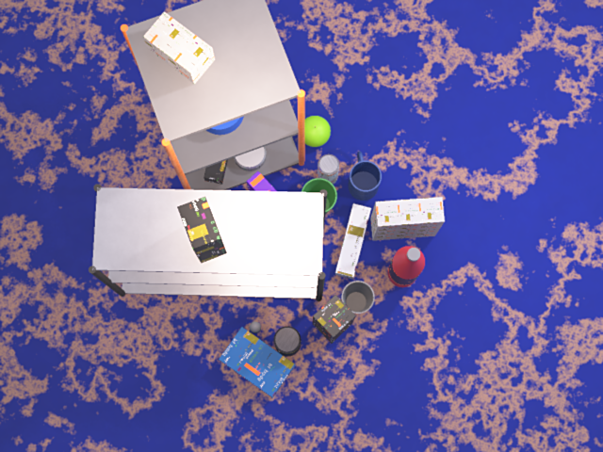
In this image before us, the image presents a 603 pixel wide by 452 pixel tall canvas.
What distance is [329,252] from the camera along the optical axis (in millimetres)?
2874

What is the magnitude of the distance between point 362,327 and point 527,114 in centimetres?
71.1

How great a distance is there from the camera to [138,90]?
2.954 meters

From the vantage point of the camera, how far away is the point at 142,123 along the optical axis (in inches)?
115.64

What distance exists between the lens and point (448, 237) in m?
2.880

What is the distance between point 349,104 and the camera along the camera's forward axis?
115.99 inches

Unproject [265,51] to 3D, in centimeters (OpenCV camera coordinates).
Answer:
(-7.6, -36.6, 234.2)

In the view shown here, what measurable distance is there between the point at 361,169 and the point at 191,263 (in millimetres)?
633

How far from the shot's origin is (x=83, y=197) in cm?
290.1

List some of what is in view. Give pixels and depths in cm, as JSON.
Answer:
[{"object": "box", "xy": [202, 230], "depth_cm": 226.8}]

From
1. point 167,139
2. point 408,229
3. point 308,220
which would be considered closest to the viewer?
point 167,139

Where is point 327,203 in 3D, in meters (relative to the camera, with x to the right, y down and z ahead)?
(0.067, -0.057, 2.893)

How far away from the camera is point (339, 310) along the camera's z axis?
265.5cm

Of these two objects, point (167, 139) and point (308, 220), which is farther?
point (308, 220)

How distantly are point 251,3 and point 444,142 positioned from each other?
783mm

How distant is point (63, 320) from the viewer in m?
2.842

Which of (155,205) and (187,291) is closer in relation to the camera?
(155,205)

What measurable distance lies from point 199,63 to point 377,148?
78.6 centimetres
